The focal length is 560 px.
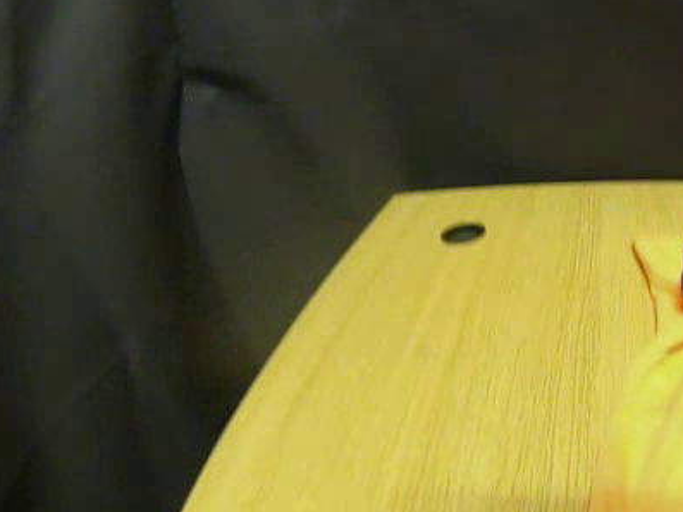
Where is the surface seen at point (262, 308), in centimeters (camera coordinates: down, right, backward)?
(9.0, -13.5, -91.7)

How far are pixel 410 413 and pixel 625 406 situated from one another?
0.16 metres

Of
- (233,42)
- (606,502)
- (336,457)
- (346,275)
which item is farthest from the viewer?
(233,42)

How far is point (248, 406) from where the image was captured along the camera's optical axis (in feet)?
1.58

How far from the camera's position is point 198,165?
82.5cm

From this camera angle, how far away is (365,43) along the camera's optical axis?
2.483 feet

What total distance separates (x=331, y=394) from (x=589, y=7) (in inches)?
23.42

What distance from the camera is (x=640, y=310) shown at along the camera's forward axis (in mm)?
429

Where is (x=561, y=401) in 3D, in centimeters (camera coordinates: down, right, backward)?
(12.0, 15.5, -36.0)

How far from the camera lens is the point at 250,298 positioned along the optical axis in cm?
90.9

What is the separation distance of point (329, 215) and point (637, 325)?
0.56 meters

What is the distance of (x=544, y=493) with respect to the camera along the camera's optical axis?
29.1cm

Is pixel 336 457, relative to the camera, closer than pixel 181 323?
Yes

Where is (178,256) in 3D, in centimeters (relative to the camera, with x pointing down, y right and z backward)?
(-0.8, -25.5, -81.7)

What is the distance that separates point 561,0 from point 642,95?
0.18 metres

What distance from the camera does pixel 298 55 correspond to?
0.78m

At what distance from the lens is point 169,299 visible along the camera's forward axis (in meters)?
0.80

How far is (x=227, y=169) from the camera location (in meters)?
0.83

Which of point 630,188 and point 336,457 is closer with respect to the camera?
point 336,457

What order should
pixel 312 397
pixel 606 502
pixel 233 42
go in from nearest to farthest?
pixel 606 502, pixel 312 397, pixel 233 42

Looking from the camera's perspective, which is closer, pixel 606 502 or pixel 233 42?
pixel 606 502

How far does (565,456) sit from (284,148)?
2.183 ft
